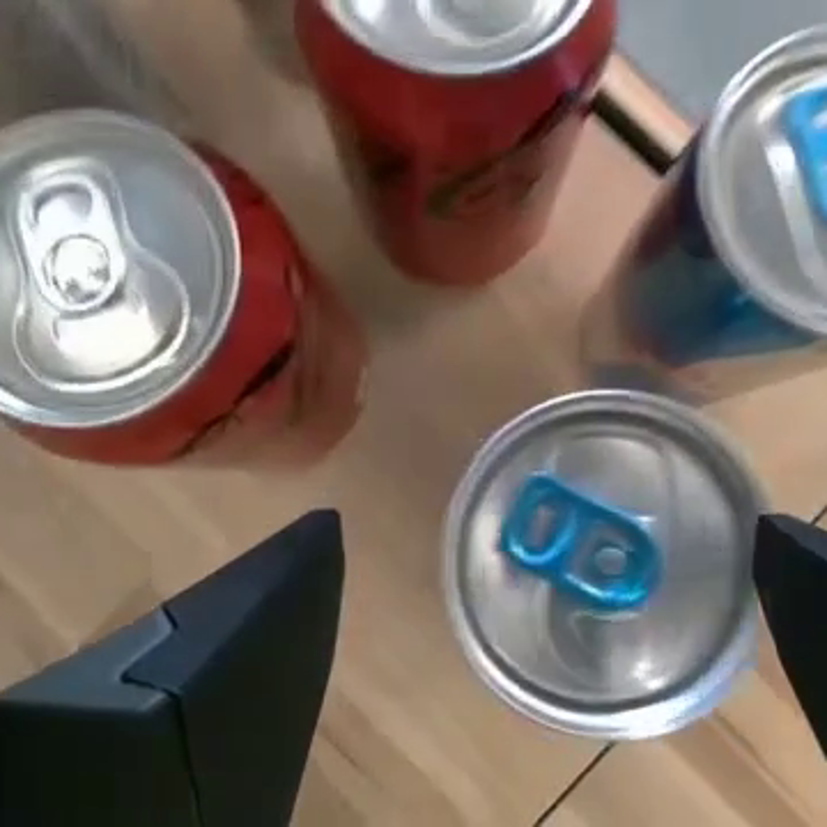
How far are you from the blue-tabbed can at pixel [603, 559]? Measure from the fingertips. (in inches) Answer: 0.4
